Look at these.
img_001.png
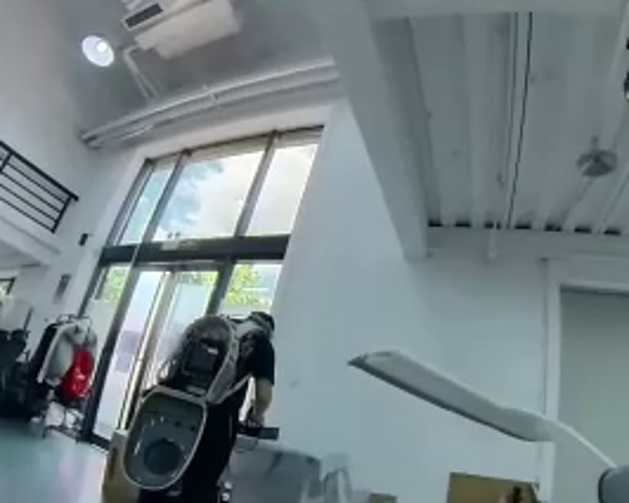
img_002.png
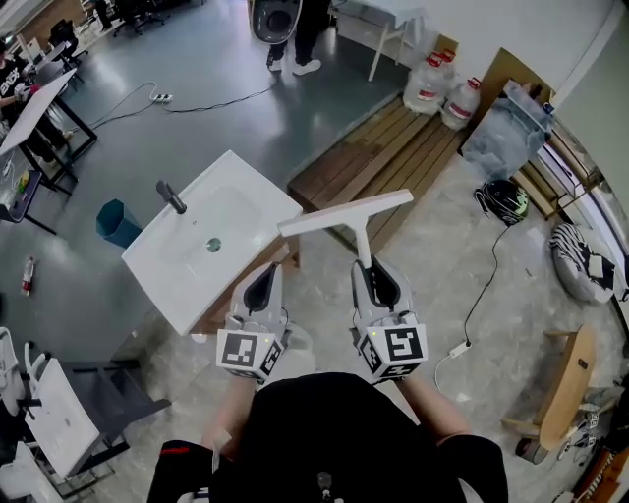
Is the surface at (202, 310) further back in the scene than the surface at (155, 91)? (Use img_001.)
No

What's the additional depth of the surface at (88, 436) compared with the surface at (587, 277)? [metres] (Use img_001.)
About 1.40 metres

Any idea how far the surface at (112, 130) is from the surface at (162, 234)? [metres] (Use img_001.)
About 2.39 metres

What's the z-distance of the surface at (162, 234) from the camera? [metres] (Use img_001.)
About 4.67 metres

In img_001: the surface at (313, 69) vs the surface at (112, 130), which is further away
The surface at (112, 130)

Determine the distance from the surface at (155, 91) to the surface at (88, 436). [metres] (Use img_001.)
About 4.88 metres

